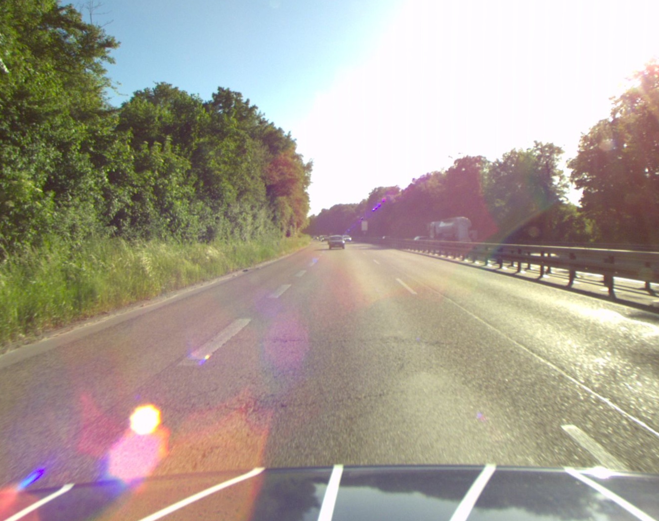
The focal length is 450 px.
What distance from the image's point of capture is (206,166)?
24512mm

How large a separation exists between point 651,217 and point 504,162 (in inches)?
1017

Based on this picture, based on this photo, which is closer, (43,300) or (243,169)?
(43,300)

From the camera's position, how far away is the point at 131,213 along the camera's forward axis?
18190 millimetres

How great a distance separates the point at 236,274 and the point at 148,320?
10.4 metres

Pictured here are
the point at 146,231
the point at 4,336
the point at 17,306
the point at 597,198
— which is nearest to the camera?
the point at 4,336

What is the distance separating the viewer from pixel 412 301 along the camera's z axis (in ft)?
35.2

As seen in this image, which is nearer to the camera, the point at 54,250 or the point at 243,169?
the point at 54,250

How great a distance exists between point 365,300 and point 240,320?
331 cm

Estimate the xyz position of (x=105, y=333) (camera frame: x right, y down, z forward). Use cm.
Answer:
(-406, 131, 832)

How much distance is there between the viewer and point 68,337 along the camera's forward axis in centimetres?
800

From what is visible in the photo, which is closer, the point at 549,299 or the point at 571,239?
the point at 549,299

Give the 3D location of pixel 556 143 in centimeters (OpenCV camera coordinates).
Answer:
(2661, -1371, 5149)

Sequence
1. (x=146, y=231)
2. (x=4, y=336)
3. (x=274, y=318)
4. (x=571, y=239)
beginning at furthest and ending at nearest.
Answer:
(x=571, y=239) > (x=146, y=231) > (x=274, y=318) > (x=4, y=336)

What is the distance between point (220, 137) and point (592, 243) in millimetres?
30378

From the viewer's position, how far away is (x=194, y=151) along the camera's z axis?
24033 millimetres

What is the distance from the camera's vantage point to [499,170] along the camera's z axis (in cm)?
5897

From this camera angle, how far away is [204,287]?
1537 cm

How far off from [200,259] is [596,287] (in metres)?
13.6

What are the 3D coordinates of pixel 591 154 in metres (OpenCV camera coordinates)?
(23.95, -9.71, 40.18)

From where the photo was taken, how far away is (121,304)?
10.1 m

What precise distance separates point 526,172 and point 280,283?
42.9m

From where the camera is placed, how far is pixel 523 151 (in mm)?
53435
